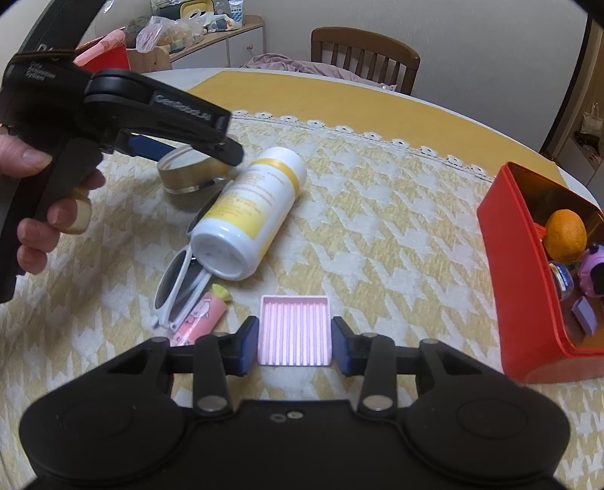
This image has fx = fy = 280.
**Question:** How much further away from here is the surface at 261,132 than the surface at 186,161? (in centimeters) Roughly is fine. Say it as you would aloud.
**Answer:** ten centimetres

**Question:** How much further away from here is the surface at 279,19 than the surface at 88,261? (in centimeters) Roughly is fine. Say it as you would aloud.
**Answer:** sixty-one centimetres

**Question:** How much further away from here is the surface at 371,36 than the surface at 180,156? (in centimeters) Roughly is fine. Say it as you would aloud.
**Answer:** fifty centimetres

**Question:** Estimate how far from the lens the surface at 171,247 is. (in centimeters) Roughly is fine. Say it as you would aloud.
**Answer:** twenty-one centimetres

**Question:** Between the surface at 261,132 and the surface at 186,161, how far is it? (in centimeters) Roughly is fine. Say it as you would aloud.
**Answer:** thirteen centimetres

